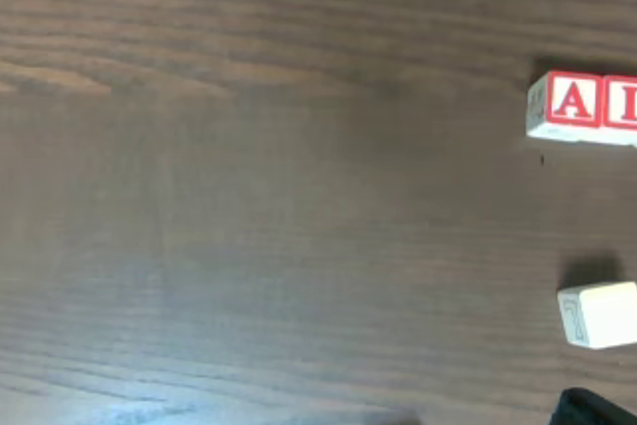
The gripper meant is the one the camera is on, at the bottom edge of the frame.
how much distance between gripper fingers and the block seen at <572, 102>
About 0.316 metres straight-line.

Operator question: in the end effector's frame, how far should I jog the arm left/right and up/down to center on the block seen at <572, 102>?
Move the gripper 0.177 metres right and 0.037 metres down.

